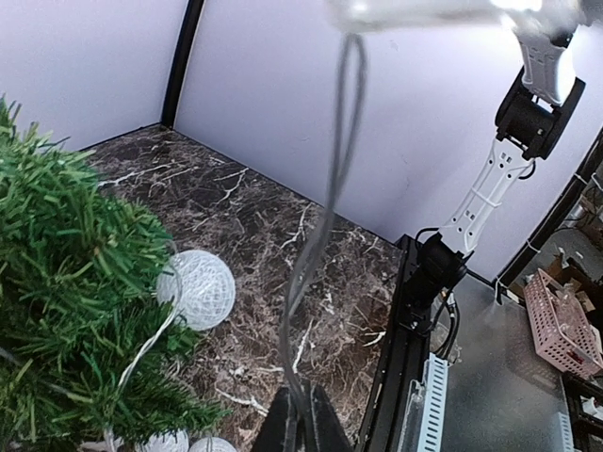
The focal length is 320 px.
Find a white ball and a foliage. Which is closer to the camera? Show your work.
White ball: pixel (208, 282), depth ≈ 17.3 cm
Foliage: pixel (85, 254), depth ≈ 11.1 cm
Depths: 11.1 < 17.3
Closer: foliage
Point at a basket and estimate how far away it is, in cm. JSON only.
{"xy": [563, 338], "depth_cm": 49.6}
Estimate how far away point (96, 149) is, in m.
0.610
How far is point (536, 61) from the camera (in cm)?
22.7
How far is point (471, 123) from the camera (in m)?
0.591
